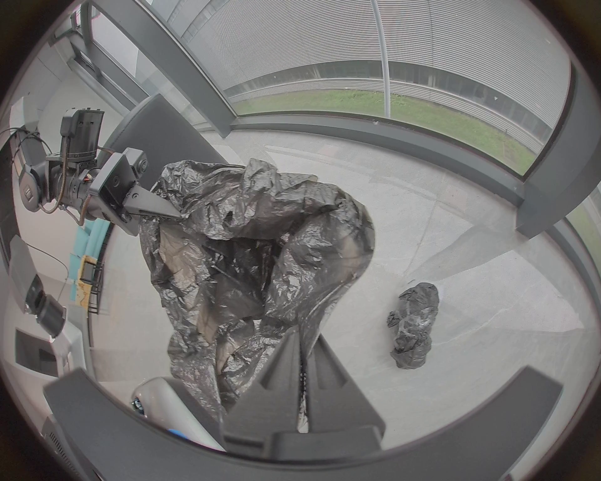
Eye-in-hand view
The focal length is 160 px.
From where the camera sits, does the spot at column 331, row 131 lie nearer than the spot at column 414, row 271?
No

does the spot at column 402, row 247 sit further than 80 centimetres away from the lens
No

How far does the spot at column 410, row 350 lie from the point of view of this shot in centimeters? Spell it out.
Twenty-one centimetres

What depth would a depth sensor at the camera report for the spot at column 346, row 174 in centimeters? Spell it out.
Forty-seven centimetres

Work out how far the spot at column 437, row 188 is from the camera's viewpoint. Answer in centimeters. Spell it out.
Thirty-five centimetres

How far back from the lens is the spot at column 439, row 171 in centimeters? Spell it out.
Thirty-six centimetres

